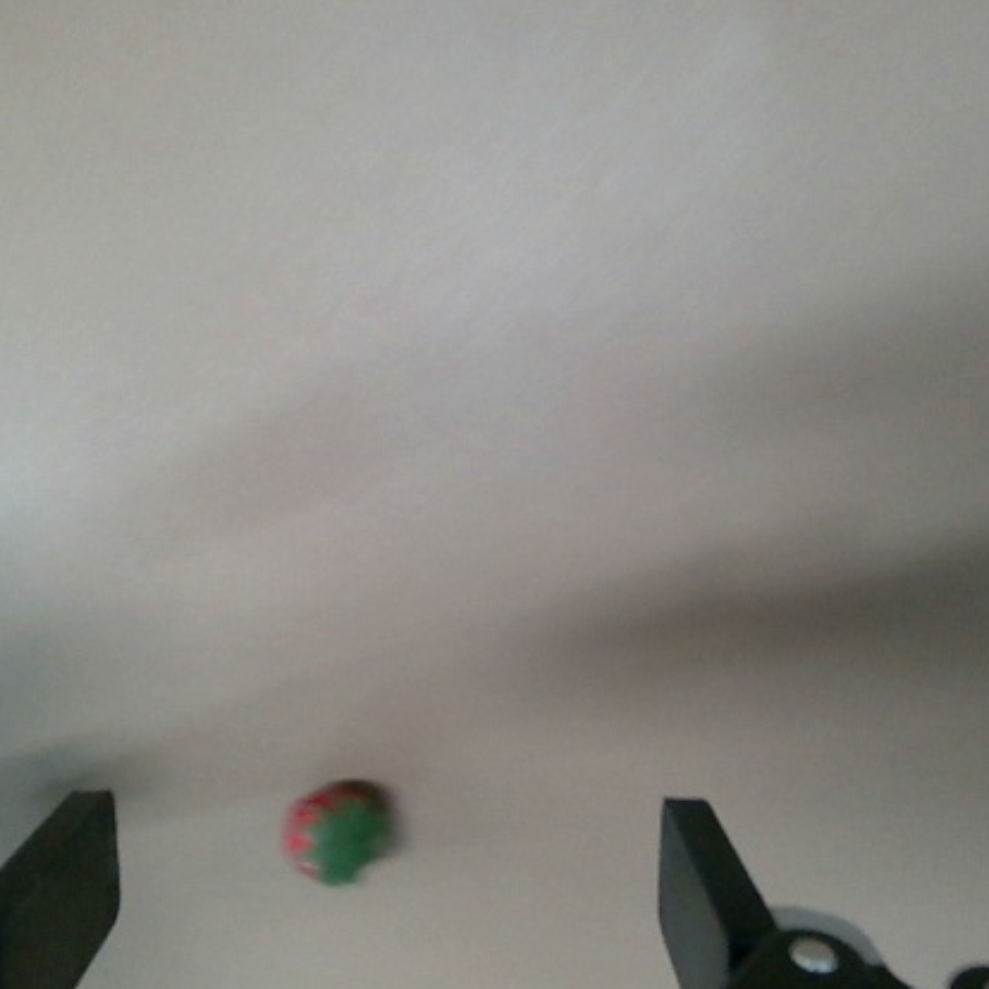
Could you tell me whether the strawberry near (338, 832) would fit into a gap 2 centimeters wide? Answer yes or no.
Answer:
no
